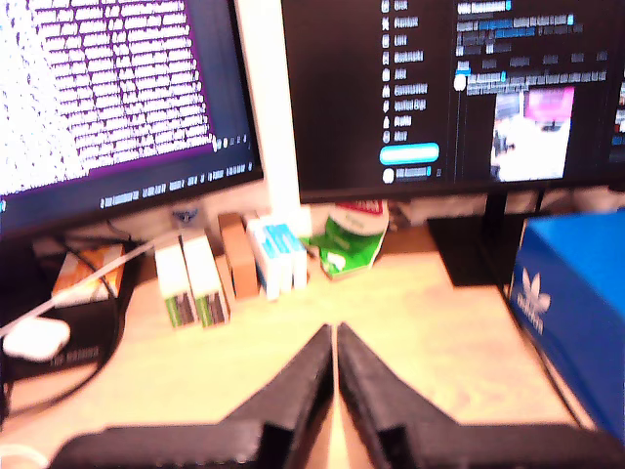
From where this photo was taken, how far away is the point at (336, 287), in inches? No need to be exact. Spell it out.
Twenty-two inches
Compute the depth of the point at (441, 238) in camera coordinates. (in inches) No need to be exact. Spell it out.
Twenty-five inches
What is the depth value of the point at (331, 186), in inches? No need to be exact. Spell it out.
Twenty inches
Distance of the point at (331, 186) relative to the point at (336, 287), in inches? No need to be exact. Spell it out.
Five inches
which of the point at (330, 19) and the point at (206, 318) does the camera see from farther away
The point at (206, 318)
